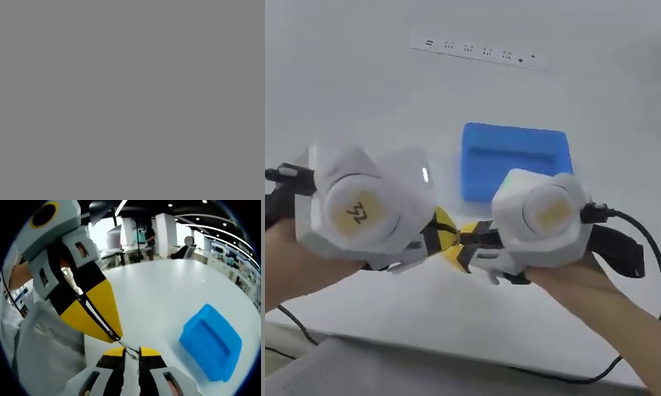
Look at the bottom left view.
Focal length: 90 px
<question>How far is pixel 199,257 from where the picture was taken (metres)? Answer in JSON.</question>
<answer>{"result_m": 2.2}</answer>
<question>What distance is pixel 174,239 from the camera at (metres)? Answer in JSON.</question>
<answer>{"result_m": 2.6}</answer>
<question>What's the distance from my viewpoint to pixel 146,253 (metres)? Answer in JSON.</question>
<answer>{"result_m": 2.1}</answer>
<question>Along the viewing direction, how far away is pixel 89,339 (metres)? Answer in JSON.</question>
<answer>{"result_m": 0.2}</answer>
<question>Calculate the distance from pixel 79,353 to pixel 98,244. Report lengths in metres. Answer in JSON.</question>
<answer>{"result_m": 4.1}</answer>
<question>How much distance separates the camera from pixel 98,244 (metres)? Answer in JSON.</question>
<answer>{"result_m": 2.9}</answer>
<question>Could you work out the distance between pixel 149,315 and pixel 89,339 (metres)? Answer in JSON.</question>
<answer>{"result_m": 0.2}</answer>
